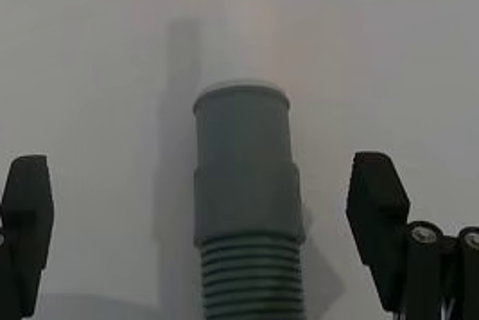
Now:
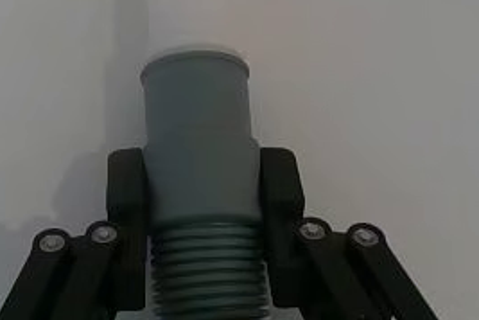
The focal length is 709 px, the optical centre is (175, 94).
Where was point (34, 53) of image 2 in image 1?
[98, 87]
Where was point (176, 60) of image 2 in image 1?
[227, 92]
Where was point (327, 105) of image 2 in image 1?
[360, 134]
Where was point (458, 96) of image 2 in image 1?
out of view
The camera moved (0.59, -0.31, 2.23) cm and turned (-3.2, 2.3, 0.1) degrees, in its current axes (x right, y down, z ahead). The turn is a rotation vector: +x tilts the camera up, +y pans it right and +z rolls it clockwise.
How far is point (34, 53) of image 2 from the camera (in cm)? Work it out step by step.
In image 1: (98, 87)
Lens distortion: small
With the camera's turn undone = (98, 87) rotated by (3.2, -2.3, -0.1) degrees = (69, 47)
Shift in x = 69 − 34 = 35 px
Pixels from centre = 69 − 175 = -106 px
Depth = (focal length × move right − pixels from centre × move ahead) ÷ shift = (709 × 0.59 − (-106) × 2.23) ÷ 35 = (418.31 − (-236.38)) ÷ 35 = 654.69 ÷ 35 = 18.7 cm
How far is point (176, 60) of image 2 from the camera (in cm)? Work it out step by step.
In image 1: (227, 92)
Lens distortion: small
With the camera's turn undone = (227, 92) rotated by (3.2, -2.3, -0.1) degrees = (198, 52)
Shift in x = 198 − 176 = 22 px
Pixels from centre = 198 − 175 = 23 px
Depth = (focal length × move right − pixels from centre × move ahead) ÷ shift = (709 × 0.59 − 23 × 2.23) ÷ 22 = (418.31 − 51.29) ÷ 22 = 367.02 ÷ 22 = 16.7 cm
